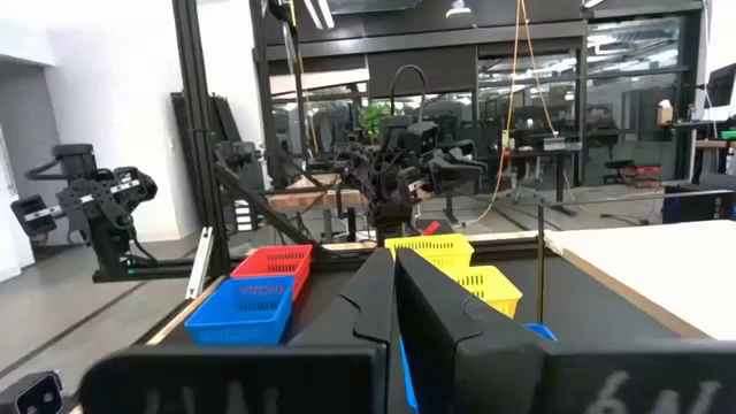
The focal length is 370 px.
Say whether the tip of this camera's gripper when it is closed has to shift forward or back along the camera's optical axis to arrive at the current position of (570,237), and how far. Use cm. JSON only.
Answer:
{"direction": "forward", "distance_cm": 27.9}

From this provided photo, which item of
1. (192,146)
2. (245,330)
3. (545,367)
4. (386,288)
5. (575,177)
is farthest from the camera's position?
(575,177)

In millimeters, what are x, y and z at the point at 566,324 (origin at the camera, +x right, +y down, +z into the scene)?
(261, 153, 487)

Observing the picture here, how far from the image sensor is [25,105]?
342.8 cm

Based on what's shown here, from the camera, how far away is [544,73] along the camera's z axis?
4.07m

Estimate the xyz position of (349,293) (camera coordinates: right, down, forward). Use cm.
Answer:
(-0.3, 1.8, 7.7)

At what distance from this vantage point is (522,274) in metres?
0.66

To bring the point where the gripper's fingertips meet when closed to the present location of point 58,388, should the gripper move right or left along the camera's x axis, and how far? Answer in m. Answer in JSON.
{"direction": "left", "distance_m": 0.331}

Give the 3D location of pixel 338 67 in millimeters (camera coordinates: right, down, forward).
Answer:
(-321, -1644, 4424)

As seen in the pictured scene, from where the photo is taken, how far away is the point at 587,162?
14.122ft

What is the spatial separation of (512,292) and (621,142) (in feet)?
15.42

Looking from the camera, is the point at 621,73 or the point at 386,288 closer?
the point at 386,288

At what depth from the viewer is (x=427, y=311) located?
0.243ft

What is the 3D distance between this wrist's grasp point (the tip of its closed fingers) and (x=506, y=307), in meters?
0.40

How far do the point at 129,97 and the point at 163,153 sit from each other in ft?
2.04

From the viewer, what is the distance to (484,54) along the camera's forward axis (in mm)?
4079

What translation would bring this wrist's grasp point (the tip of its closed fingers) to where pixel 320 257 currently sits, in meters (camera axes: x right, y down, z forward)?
(-0.104, 0.083, 0.663)

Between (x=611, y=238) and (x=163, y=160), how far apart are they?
4.02m

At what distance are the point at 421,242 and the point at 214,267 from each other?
1.399 ft

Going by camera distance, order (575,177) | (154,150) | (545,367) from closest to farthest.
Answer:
(545,367) → (154,150) → (575,177)

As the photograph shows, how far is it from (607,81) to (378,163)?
14.927 ft

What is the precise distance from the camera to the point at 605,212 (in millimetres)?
3781

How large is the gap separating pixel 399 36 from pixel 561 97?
1897mm

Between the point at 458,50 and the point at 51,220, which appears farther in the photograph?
the point at 458,50

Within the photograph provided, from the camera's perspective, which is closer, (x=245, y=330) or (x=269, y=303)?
(x=245, y=330)

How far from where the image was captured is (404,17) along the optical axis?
4.09 m

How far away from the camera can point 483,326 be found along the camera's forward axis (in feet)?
0.21
